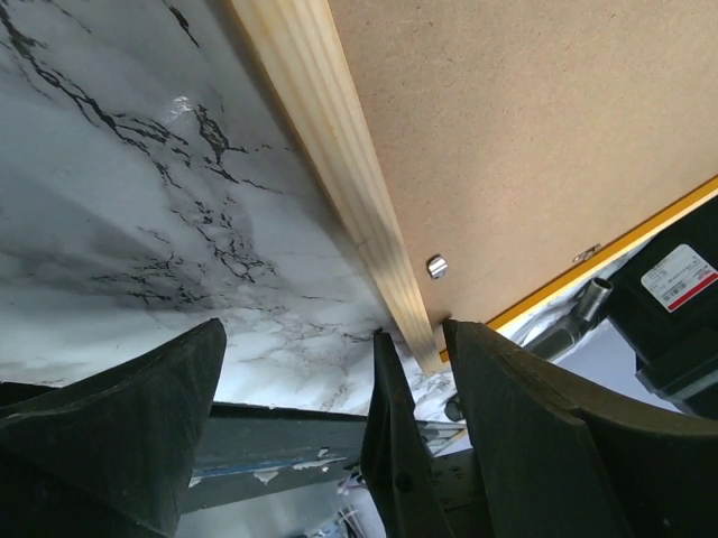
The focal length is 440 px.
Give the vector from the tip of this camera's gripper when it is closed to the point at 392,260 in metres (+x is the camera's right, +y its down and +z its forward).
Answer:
(0.017, -0.024, 0.013)

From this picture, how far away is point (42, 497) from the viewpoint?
62 mm

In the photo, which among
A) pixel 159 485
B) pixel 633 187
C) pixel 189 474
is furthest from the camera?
pixel 633 187

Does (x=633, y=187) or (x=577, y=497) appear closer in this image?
(x=577, y=497)

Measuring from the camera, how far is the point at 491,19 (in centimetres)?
11.0

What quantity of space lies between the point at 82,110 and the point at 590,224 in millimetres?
255

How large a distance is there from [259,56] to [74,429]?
0.242 feet

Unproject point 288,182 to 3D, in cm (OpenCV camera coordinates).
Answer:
(-2.1, -2.6, 12.5)

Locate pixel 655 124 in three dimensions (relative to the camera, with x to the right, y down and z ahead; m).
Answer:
(0.134, -0.068, 0.199)

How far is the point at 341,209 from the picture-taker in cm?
12.8

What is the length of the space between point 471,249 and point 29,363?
172mm

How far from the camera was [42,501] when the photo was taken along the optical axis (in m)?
0.063

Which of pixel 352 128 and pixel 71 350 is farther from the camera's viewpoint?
pixel 71 350

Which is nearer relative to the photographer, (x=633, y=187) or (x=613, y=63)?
(x=613, y=63)

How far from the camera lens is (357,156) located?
11.6 centimetres

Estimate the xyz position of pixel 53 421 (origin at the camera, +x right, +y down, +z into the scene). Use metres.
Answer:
(-0.046, 0.022, 0.065)

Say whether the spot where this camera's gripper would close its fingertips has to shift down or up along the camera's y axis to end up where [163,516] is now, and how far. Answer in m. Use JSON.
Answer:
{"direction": "down", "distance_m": 0.037}

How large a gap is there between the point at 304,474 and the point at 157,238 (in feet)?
1.254

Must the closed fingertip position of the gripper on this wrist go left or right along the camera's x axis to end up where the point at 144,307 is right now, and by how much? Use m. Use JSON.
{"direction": "left", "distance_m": 0.061}

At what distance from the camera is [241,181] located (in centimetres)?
11.6

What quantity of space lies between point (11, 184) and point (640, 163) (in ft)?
0.836

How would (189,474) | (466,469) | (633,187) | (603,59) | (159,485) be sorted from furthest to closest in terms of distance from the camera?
(633,187) → (466,469) → (603,59) → (189,474) → (159,485)

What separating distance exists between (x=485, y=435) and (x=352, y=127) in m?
0.086

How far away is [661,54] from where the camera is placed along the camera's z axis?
15.8cm

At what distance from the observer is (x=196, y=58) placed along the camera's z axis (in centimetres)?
8.6

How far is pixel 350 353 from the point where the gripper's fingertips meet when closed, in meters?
0.107

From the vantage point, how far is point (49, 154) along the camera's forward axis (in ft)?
0.283
